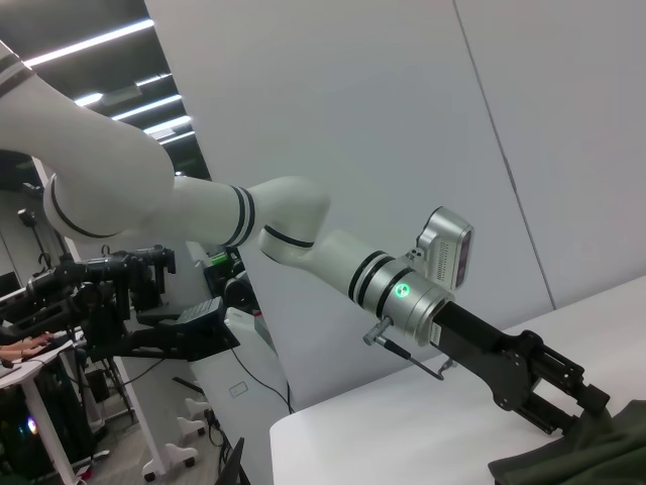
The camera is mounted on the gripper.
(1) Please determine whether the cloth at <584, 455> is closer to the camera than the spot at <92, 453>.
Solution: Yes.
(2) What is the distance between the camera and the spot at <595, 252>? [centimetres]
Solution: 91.1 cm.
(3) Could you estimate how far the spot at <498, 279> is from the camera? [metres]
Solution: 0.898 m.
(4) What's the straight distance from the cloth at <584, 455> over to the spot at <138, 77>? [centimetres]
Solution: 519.0 cm.
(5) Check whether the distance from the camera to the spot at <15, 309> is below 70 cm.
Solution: No.
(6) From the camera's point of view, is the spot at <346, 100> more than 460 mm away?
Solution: Yes.
